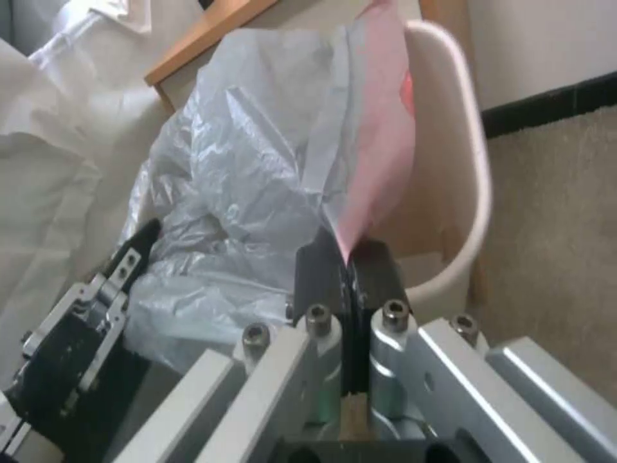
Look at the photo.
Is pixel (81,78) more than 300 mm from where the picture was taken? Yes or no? yes
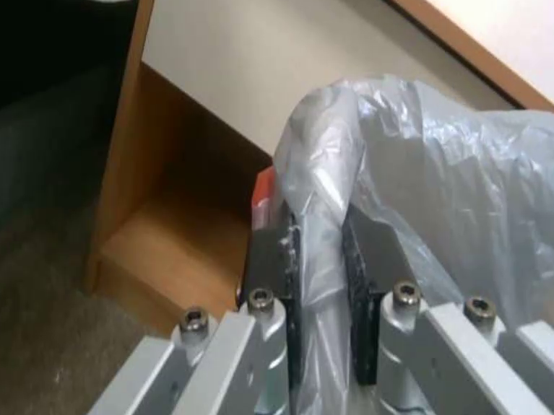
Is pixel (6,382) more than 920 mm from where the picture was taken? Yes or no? no
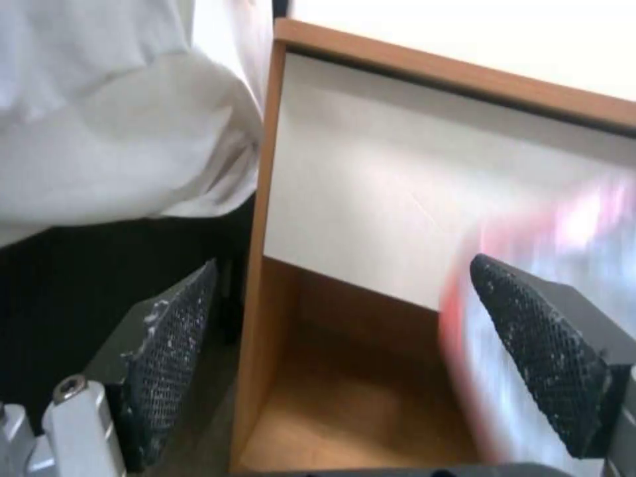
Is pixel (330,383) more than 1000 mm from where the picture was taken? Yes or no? no
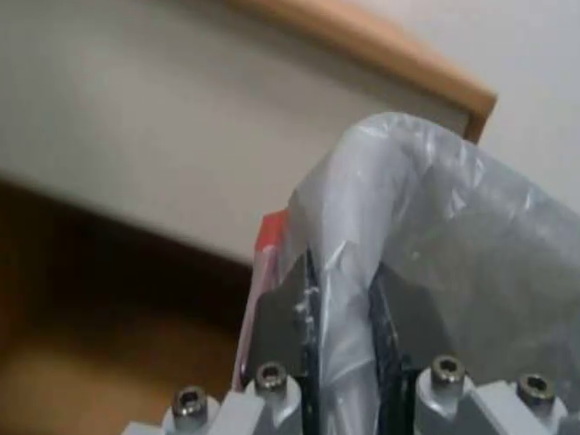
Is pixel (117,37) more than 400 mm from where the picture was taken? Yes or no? no
